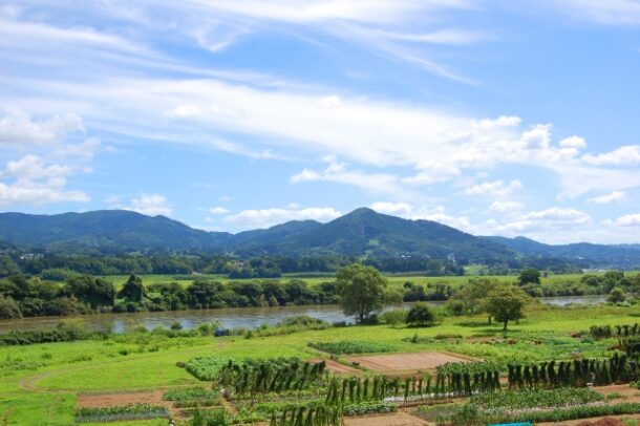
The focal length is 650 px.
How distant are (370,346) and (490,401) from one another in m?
23.4

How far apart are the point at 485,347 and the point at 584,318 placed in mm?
32624

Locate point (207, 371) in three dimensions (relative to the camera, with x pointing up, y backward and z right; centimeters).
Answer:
(-1081, -4394, -767)

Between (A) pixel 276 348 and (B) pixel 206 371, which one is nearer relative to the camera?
(B) pixel 206 371

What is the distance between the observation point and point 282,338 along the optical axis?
68.7 m

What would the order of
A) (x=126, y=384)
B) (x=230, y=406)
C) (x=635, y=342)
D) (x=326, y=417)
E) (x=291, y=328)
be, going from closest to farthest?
(x=326, y=417) → (x=230, y=406) → (x=126, y=384) → (x=635, y=342) → (x=291, y=328)

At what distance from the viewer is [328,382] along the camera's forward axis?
130ft

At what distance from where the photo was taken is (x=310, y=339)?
216 ft

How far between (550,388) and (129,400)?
2382 cm

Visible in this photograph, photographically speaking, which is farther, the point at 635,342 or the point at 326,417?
the point at 635,342

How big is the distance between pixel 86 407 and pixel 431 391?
61.2ft

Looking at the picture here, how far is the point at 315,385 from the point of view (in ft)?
127

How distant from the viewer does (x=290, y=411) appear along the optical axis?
3195cm

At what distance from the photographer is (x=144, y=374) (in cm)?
4491

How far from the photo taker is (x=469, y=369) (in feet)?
138

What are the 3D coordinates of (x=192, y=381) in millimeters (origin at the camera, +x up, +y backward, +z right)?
(-10859, -41656, -8221)

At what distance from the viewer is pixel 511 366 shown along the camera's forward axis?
1453 inches

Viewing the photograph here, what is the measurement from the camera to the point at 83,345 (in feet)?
208

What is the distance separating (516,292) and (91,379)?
1817 inches

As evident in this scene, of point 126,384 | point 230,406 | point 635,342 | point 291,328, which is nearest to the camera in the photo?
point 230,406

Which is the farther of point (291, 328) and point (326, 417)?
point (291, 328)

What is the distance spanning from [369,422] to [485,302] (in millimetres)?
46308

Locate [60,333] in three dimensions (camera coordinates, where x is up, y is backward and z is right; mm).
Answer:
(-12809, -68875, -27687)
